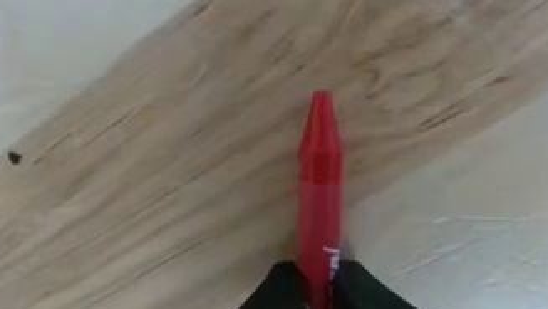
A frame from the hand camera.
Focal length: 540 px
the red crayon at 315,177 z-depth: 9.1 centimeters.
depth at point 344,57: 8.8 centimeters.
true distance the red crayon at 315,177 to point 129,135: 3.2 centimeters.
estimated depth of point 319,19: 8.6 centimeters.
